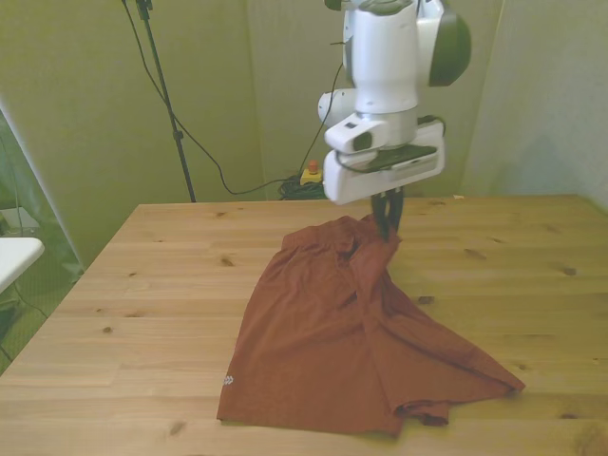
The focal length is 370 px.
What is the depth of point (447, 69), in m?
0.523
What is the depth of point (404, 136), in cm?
50.7
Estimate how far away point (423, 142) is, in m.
0.556
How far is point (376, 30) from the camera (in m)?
0.441
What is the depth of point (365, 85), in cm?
48.0
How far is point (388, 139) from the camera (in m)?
0.503
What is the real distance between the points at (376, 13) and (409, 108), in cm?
12.5
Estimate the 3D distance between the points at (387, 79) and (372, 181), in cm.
14.8
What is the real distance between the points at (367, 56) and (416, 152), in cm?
17.1
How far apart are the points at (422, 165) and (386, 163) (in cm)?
6.6
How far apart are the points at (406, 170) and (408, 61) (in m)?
0.162
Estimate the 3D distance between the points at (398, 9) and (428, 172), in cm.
24.2
